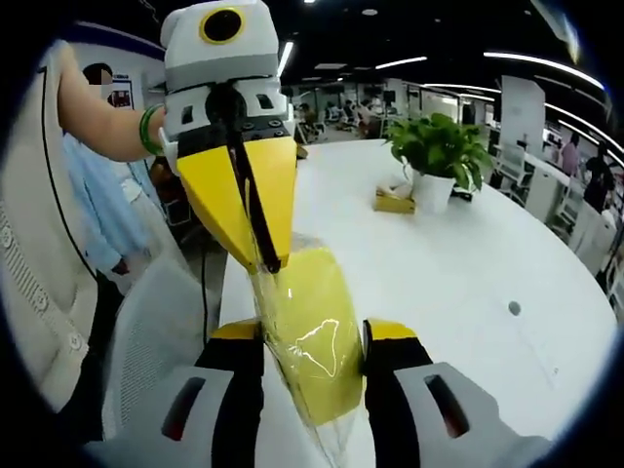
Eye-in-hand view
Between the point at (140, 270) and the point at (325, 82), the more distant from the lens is the point at (325, 82).
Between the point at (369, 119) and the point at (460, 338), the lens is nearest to the point at (460, 338).
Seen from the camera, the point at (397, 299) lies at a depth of 14.2 inches.
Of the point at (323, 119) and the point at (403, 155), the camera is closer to the point at (403, 155).
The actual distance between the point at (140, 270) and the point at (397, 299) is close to 18.5 inches.
